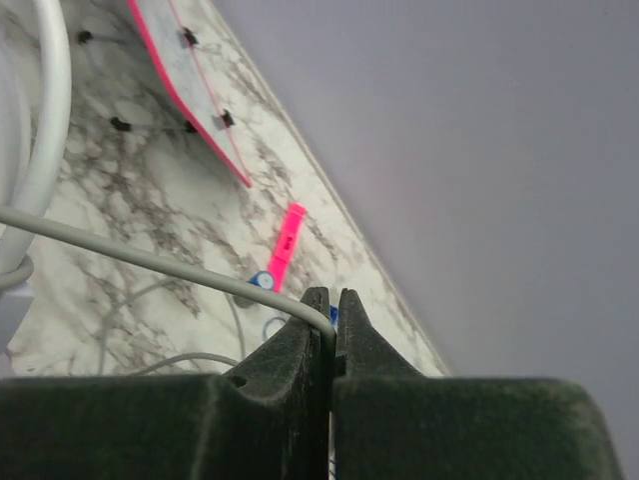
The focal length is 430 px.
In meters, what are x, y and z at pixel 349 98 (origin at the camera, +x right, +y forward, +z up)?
(0.051, 0.704, 0.230)

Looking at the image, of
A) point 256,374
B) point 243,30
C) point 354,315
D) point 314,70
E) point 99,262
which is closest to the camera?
point 256,374

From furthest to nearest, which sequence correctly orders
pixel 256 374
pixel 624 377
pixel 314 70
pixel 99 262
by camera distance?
pixel 314 70, pixel 624 377, pixel 99 262, pixel 256 374

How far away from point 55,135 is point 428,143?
576 mm

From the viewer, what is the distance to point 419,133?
64.1 cm

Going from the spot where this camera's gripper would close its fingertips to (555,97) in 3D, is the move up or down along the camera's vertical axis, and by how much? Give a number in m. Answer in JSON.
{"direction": "up", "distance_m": 0.192}

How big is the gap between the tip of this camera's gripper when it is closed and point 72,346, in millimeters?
412

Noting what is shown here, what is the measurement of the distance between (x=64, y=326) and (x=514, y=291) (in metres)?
0.58

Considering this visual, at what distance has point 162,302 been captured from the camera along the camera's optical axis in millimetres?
528

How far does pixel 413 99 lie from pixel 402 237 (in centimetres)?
22.5

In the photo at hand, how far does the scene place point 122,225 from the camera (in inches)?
21.26

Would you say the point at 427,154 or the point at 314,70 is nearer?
the point at 427,154

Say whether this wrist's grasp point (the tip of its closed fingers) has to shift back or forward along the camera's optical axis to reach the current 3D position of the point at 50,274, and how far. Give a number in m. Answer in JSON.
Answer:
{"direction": "forward", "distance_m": 0.327}

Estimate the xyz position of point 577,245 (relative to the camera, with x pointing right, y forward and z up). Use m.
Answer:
(0.340, 0.544, -0.007)

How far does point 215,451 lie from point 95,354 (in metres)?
0.50

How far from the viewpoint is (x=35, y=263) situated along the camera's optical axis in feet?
1.55

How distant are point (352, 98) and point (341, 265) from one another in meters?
0.27

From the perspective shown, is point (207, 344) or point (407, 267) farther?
point (407, 267)

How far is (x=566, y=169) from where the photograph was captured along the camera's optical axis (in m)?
0.52

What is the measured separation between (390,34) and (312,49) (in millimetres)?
155

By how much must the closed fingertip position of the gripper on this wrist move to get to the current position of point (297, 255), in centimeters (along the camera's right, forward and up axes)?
(-3.9, 52.3, -0.4)

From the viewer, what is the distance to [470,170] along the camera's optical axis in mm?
607

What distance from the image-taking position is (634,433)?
22.86 inches

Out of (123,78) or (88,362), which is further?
(123,78)

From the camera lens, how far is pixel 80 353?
459 mm

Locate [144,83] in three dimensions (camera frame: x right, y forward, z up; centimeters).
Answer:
(-25.4, 64.9, 22.8)

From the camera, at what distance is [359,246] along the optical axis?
0.76 m
